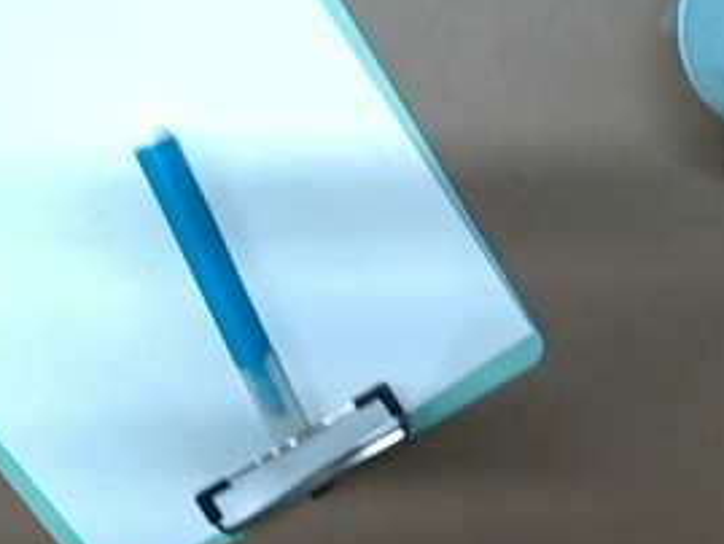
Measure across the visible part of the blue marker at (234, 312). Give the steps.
Actual span ≈ 13.0 cm
Edge pixels: (154, 143), (294, 437)
Apparent span = sqrt((294 - 154)^2 + (437 - 143)^2) = 326 px
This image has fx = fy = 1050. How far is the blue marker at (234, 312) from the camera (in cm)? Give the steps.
Distance = focal length * actual span / apparent span = 1050 * 13.0 / 326 = 41.9 cm
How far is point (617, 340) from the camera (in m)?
0.425
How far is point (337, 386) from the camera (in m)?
0.428
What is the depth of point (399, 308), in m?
0.418
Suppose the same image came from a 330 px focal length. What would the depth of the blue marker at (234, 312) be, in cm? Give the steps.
Distance = focal length * actual span / apparent span = 330 * 13.0 / 326 = 13.2 cm
